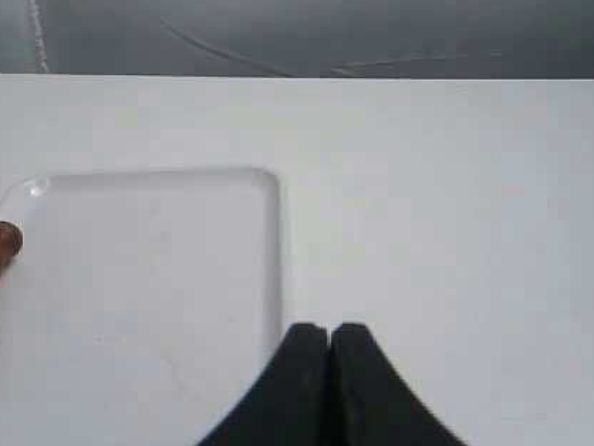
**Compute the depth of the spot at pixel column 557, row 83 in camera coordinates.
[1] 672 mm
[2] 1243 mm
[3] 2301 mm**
1

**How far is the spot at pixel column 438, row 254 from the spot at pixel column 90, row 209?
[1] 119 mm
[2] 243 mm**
2

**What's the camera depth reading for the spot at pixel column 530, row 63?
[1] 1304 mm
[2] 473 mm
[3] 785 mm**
3

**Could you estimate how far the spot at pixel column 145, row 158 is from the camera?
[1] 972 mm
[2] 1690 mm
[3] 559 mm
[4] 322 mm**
3

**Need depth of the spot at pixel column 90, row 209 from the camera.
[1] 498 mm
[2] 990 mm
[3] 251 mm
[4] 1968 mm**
1

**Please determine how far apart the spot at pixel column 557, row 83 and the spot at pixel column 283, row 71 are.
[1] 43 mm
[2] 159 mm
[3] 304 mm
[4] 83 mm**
3

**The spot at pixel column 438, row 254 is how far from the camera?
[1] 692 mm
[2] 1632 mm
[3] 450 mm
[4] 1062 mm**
3

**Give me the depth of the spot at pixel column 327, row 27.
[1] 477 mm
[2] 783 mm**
2

